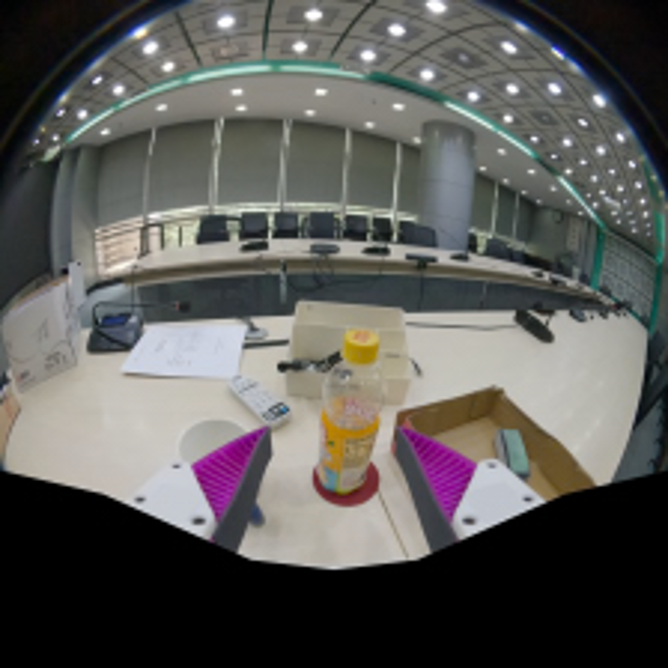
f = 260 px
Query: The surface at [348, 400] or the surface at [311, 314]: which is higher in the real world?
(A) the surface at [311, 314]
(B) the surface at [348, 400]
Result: (B) the surface at [348, 400]
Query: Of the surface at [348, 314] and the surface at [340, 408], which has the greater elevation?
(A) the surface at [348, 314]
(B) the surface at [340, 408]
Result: (B) the surface at [340, 408]
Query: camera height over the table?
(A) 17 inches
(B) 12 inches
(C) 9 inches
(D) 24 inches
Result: (B) 12 inches
